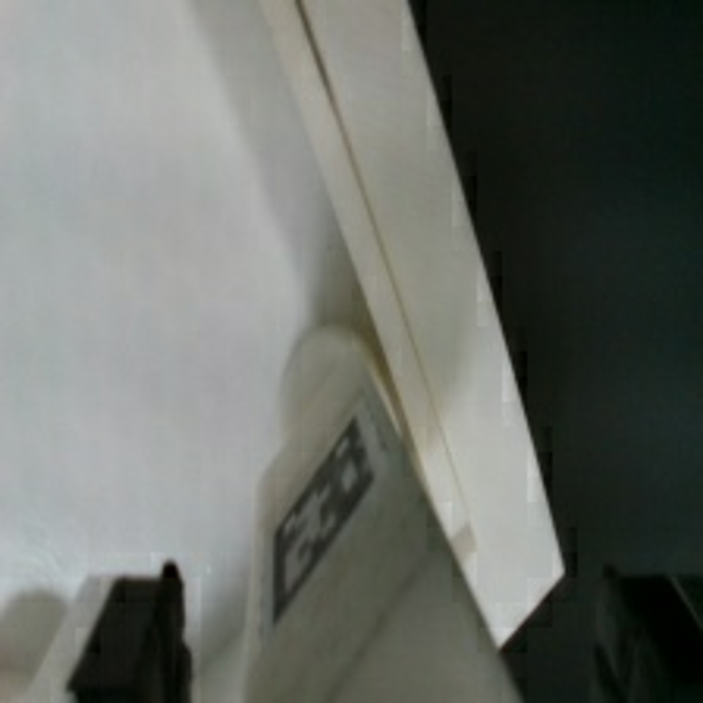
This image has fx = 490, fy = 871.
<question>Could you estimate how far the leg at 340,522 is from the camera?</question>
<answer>8.3 cm</answer>
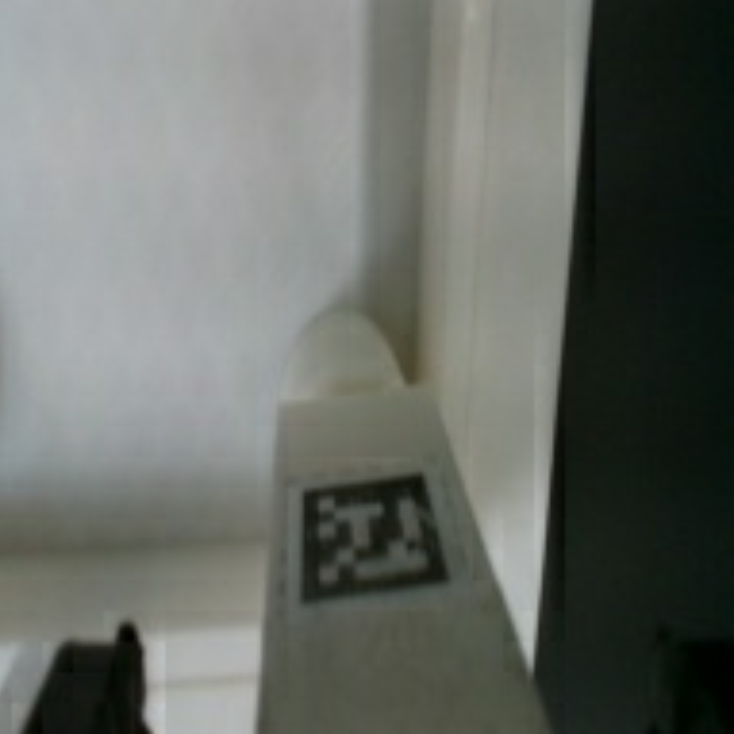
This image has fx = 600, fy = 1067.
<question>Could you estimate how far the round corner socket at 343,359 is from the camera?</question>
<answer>13.2 cm</answer>
